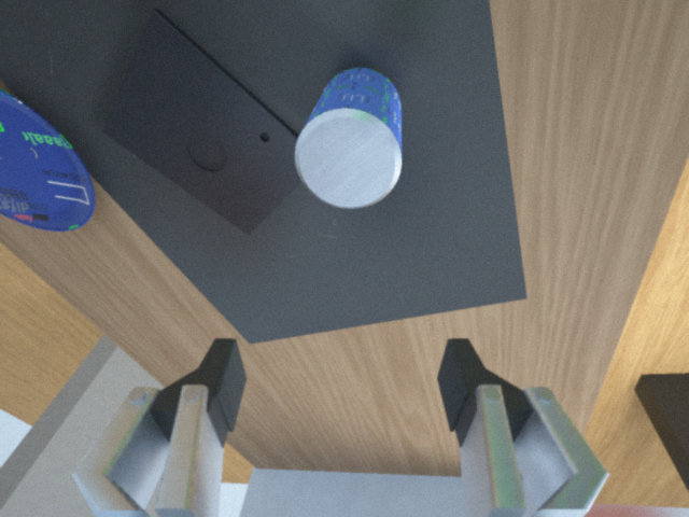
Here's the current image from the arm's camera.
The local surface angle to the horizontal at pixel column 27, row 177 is 0°.
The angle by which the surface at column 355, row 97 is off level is 90°.
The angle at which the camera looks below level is 48°.
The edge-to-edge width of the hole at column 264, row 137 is 1 cm.
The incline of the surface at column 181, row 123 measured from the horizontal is 0°.
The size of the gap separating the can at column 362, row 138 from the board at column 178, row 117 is 2 cm.
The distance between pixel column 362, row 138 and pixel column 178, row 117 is 21 cm.
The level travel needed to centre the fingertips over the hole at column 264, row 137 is 11 cm.
